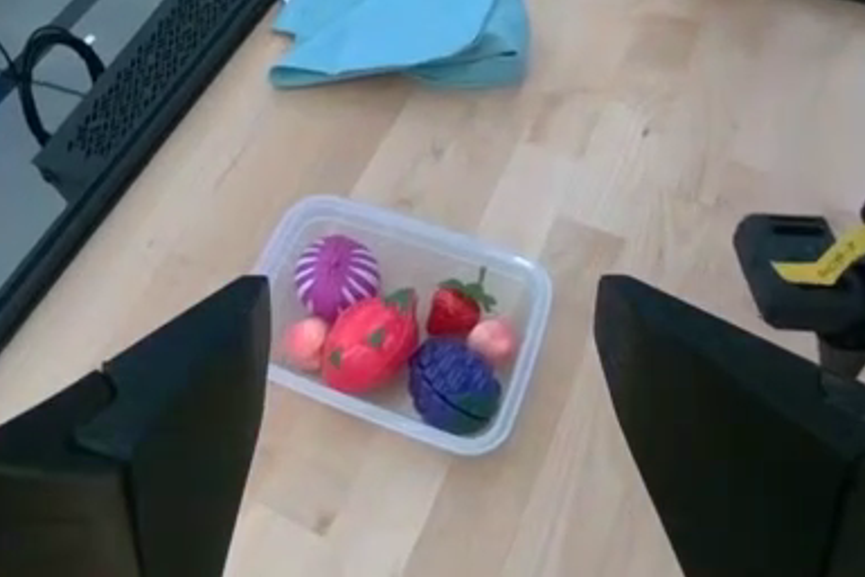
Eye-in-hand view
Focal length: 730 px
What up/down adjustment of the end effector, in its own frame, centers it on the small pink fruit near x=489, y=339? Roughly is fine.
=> Looks like 18 centimetres down.
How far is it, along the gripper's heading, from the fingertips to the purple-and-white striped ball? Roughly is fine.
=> The purple-and-white striped ball is 31 centimetres ahead.
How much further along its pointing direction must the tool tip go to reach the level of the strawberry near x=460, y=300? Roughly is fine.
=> Roughly 30 centimetres.
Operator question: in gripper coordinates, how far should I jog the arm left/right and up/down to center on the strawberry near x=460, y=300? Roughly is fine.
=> You'd move 4 centimetres right and 16 centimetres down.
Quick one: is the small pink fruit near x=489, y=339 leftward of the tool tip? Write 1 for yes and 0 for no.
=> 0
